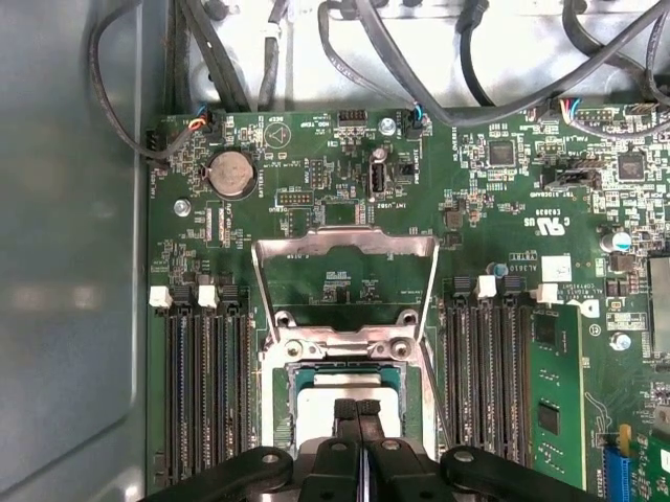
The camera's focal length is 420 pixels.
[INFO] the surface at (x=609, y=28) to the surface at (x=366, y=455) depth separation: 90 mm
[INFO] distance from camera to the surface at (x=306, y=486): 90 mm
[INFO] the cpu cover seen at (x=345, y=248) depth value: 186 mm
